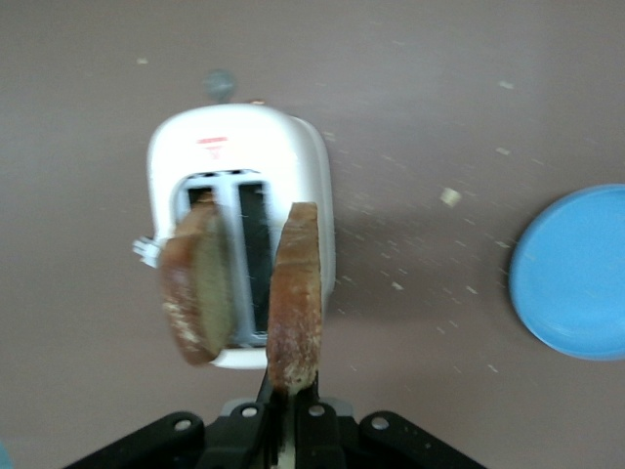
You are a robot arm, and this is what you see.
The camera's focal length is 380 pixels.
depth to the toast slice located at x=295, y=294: 13.9cm
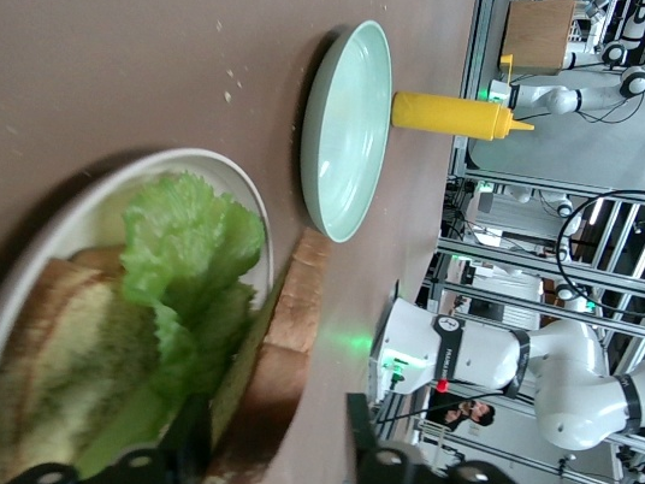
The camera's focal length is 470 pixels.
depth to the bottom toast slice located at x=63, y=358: 17.1cm
